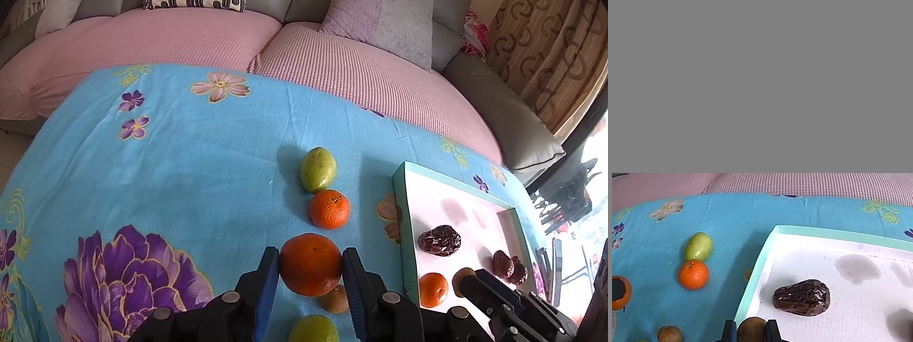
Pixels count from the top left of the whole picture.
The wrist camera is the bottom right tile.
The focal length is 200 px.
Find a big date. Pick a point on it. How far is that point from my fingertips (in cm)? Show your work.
Where the fingertips would meet: pixel (750, 329), depth ~ 12.9 cm
Big date: pixel (802, 297), depth ~ 17.6 cm
Ahead = object depth - fingertip depth = 17.6 - 12.9 = 4.7 cm
Right of the fingertips ~ 4.8 cm
Down from the fingertips ~ -1.6 cm
Distance = sqrt(ahead**2 + right**2 + down**2) = sqrt(4.7**2 + 4.8**2 + (-1.6)**2) = 6.9 cm
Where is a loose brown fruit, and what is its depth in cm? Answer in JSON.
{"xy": [669, 336], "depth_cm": 18.4}
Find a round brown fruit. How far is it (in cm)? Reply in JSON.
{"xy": [751, 336], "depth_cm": 12.5}
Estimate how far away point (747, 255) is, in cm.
26.8
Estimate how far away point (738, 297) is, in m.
0.22
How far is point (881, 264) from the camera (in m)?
0.21
